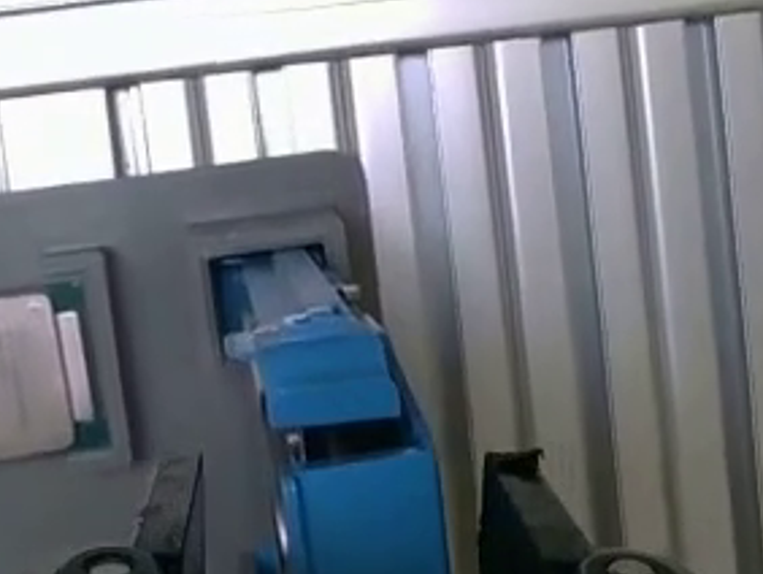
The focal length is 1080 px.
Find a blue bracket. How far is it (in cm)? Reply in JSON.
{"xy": [358, 475], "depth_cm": 13.9}
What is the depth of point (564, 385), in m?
0.307
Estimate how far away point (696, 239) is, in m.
0.309
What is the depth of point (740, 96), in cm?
31.0
